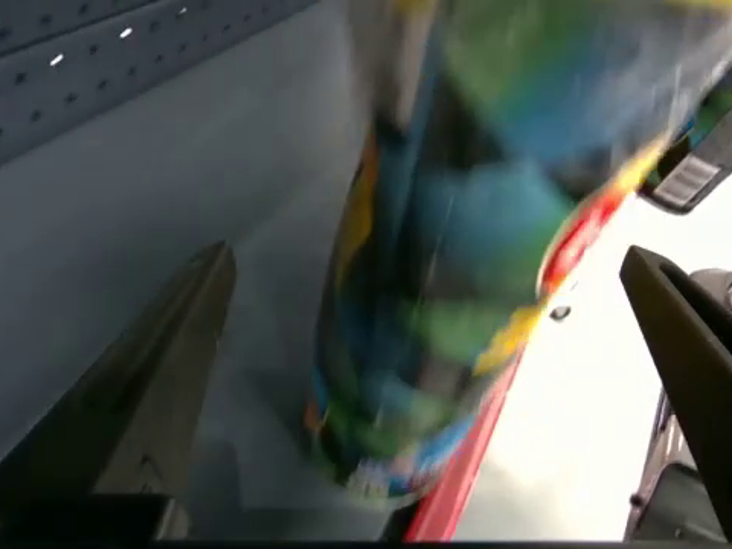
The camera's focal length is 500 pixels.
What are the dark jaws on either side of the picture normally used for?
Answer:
They are used to grasp and hold objects.
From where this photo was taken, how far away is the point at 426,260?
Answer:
103mm
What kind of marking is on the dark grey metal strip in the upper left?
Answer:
Rows of small punched holes
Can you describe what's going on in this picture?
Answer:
A gripper's two dark jaws reach in from either side of a blurry, brightly colored package in blue, green, yellow and red. Behind it is a grey metal shelf with a red strip along its edge. To the right is a pale surface, with parts of other items at the far right.
